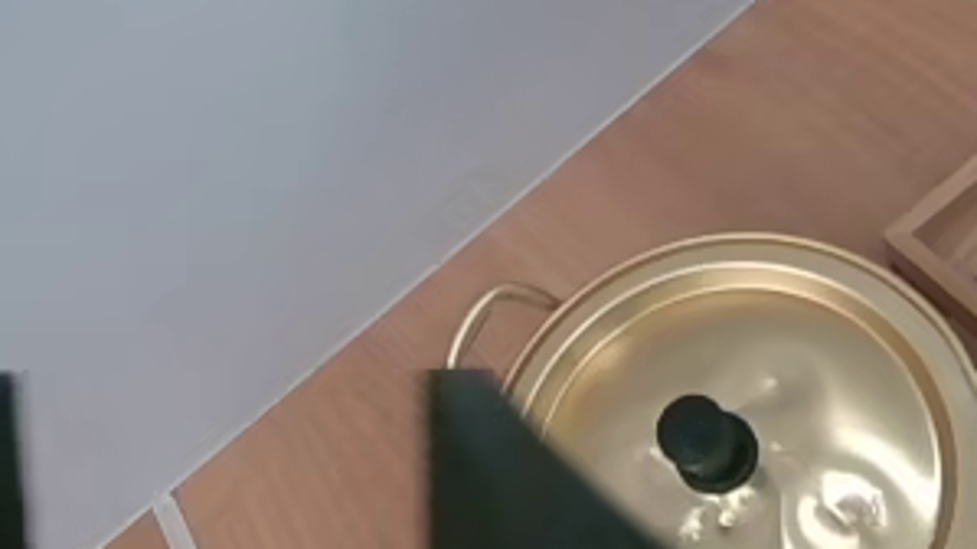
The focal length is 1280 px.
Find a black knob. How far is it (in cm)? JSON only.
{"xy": [704, 436], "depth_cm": 39.2}
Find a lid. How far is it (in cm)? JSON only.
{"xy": [746, 387], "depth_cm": 42.2}
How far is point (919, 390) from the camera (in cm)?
39.6
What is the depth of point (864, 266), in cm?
42.4
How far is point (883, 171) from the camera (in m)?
0.523
